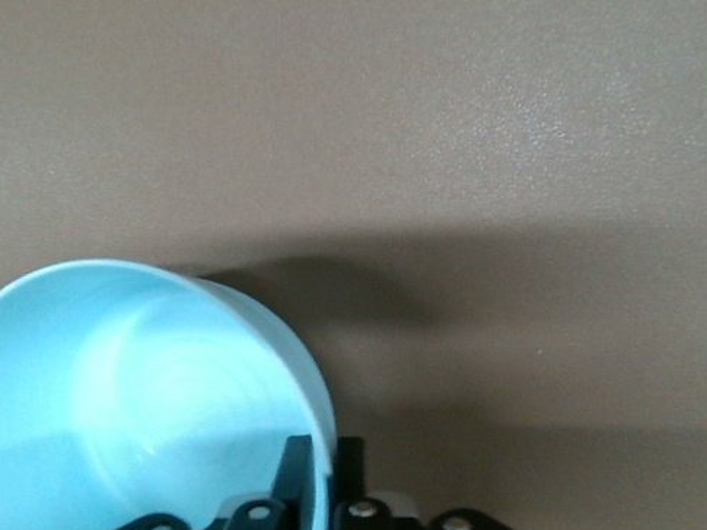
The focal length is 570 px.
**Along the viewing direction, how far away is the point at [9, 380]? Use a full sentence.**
The point at [9, 380] is at a depth of 16.3 centimeters.

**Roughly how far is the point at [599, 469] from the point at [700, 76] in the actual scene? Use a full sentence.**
The direct distance between the point at [599, 469] and the point at [700, 76] works out to 11.3 centimeters.

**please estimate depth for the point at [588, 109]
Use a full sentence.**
The camera sees the point at [588, 109] at a depth of 15.5 centimeters.

